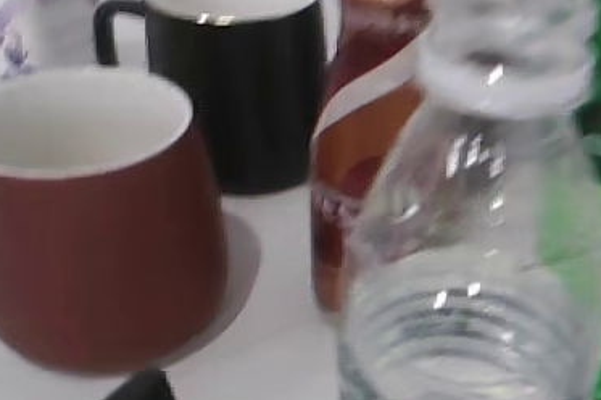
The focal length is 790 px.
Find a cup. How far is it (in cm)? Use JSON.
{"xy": [71, 187], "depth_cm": 23.8}
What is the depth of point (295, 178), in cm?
39.0
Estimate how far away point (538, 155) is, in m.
0.138
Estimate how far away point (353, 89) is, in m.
0.256
